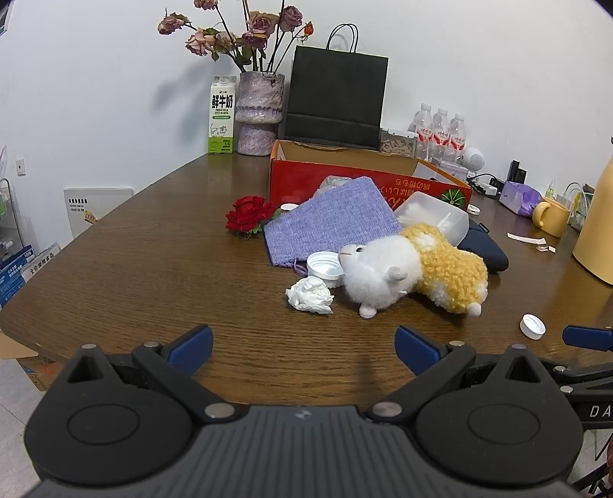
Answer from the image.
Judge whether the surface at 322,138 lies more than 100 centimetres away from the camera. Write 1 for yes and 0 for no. 0
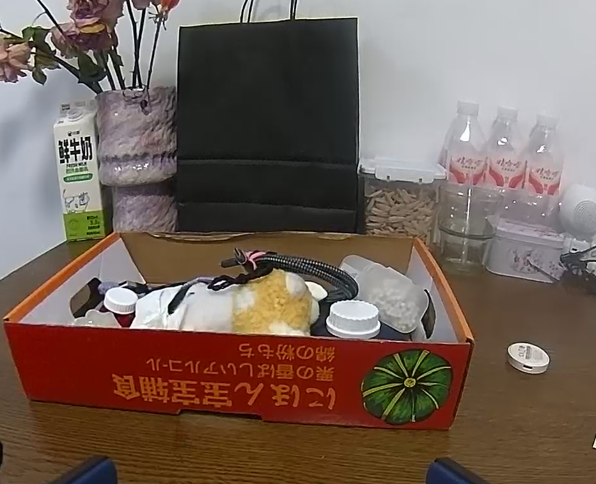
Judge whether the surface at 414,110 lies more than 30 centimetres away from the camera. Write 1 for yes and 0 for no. 1
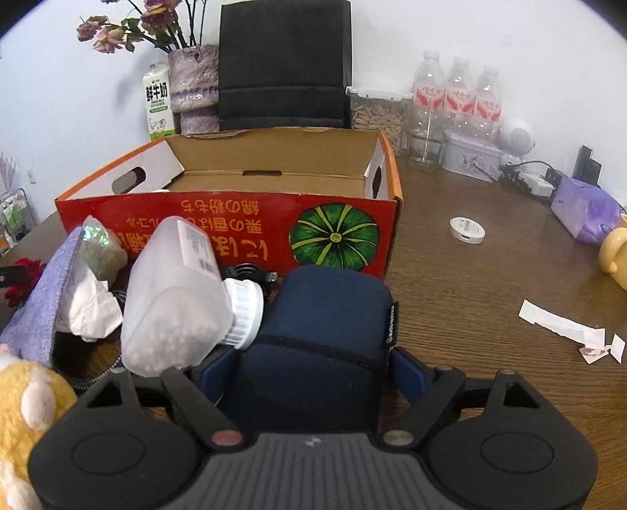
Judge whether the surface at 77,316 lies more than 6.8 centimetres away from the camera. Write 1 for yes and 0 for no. 1
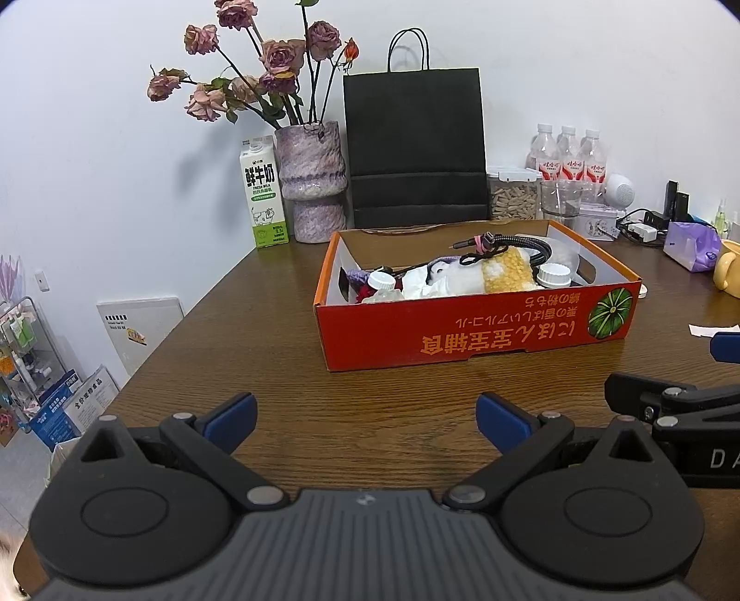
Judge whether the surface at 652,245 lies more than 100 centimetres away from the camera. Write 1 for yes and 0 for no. 0
